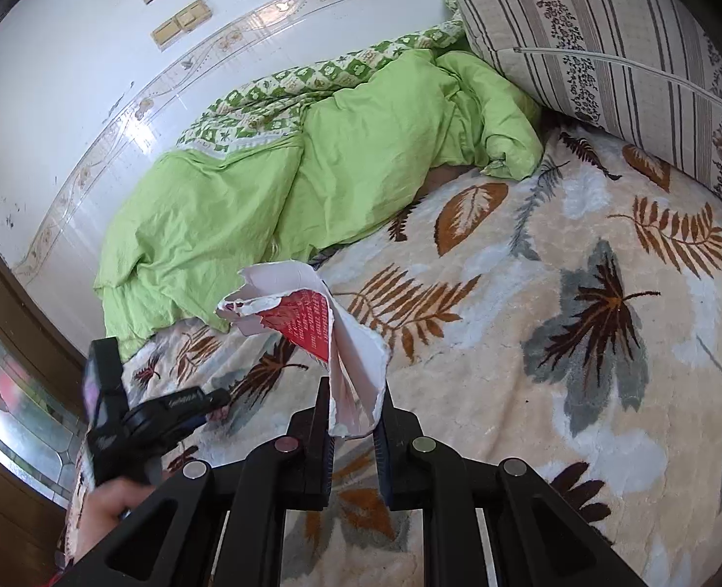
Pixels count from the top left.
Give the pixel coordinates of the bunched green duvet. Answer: (306, 175)
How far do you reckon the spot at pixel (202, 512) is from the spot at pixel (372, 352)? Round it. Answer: Somewhere around 3 in.
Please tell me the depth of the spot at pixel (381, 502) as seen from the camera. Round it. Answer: 7 in from the camera.
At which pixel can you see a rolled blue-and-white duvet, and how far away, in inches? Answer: I can't tell, because I don't see any rolled blue-and-white duvet.
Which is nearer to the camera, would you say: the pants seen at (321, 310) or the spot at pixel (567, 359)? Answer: I can't see the pants here.
